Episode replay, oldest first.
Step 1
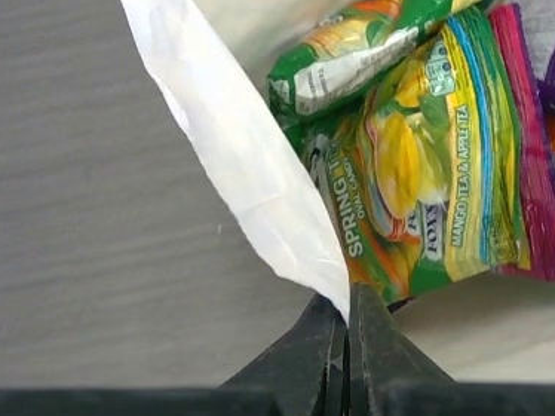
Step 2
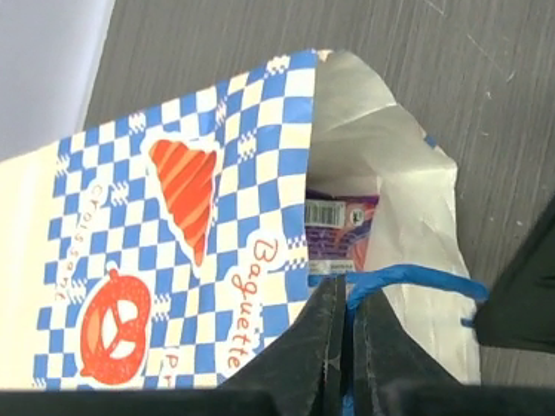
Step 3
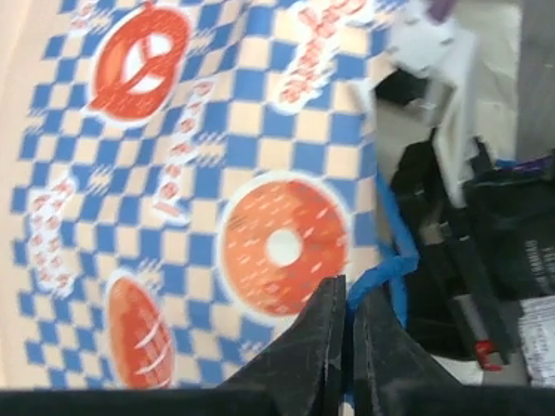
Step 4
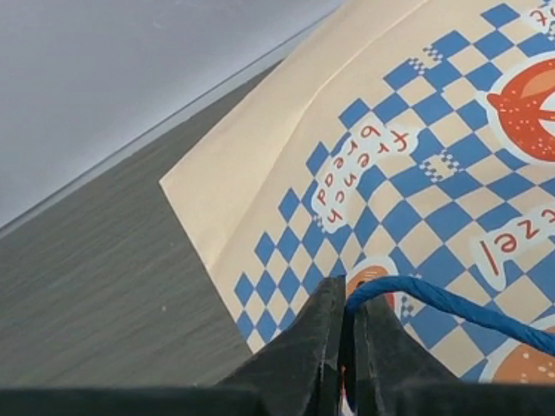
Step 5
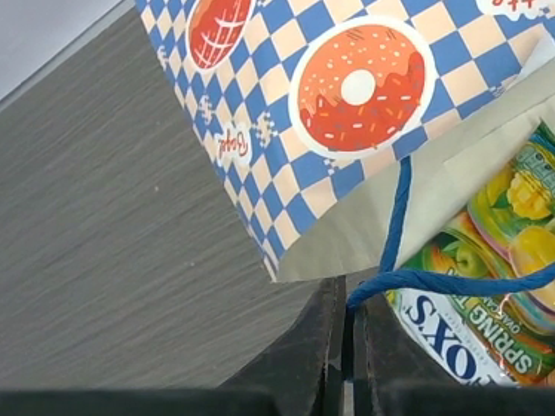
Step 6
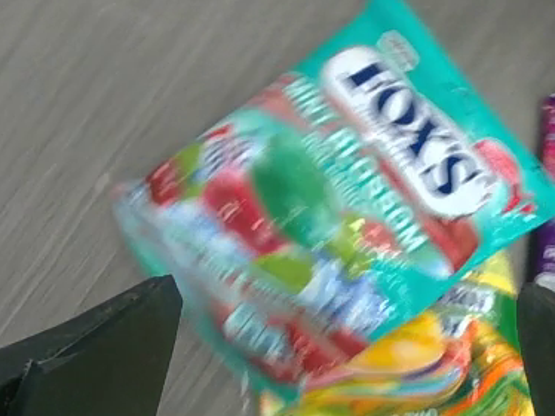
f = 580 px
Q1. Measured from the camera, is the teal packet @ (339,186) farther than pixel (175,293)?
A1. Yes

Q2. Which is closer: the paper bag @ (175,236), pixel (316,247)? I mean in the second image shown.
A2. paper bag @ (175,236)

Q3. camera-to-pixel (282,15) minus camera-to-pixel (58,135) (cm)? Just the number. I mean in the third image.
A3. -8.0

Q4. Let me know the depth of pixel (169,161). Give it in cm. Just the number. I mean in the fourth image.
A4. 53.9

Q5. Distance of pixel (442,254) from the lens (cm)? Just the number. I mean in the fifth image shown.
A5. 34.8

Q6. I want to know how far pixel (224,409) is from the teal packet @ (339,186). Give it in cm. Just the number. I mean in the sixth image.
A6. 12.6

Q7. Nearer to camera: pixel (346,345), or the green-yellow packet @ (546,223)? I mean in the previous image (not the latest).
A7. pixel (346,345)

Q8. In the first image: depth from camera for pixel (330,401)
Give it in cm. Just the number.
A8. 7.9

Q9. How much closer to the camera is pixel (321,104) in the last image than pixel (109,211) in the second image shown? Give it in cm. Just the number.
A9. 6.1

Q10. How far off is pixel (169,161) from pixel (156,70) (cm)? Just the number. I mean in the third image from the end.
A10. 7.9

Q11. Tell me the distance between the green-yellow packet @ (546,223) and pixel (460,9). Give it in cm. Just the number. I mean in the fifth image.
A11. 17.8

